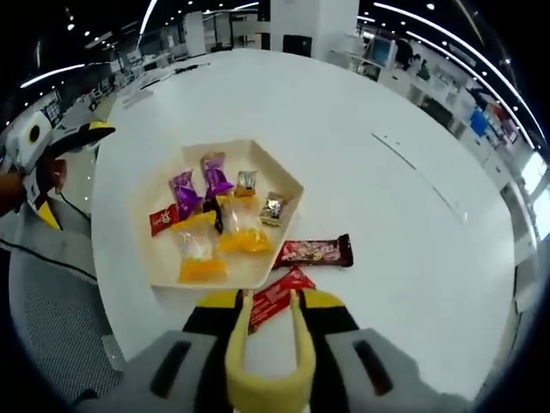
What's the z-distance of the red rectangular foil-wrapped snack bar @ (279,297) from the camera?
15.6 cm.

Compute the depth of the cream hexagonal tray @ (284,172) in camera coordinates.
21.4 cm.

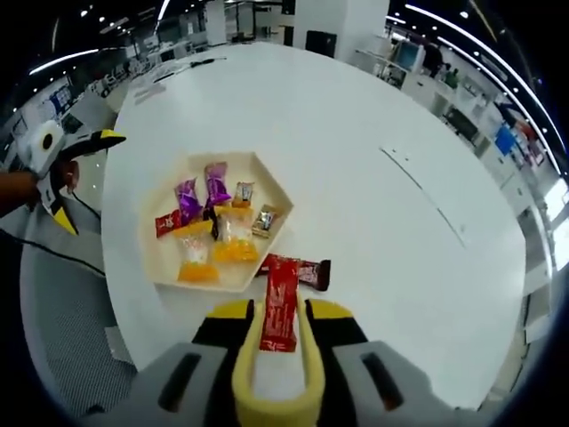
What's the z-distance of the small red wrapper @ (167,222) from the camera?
22.0 cm.

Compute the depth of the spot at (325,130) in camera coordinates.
36.0 cm.

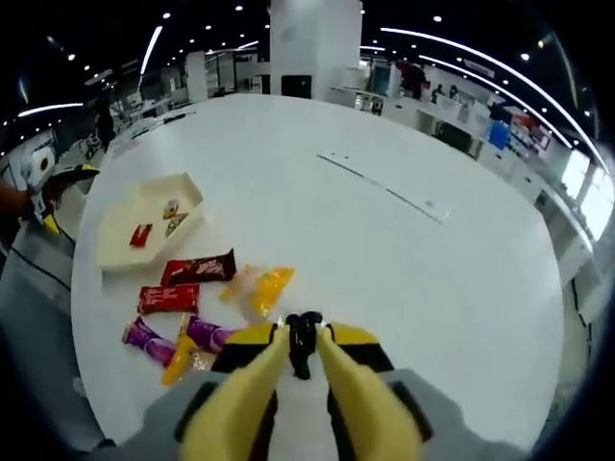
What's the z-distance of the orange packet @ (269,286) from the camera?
19.7 cm.

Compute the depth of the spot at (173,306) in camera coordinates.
16.8 cm.

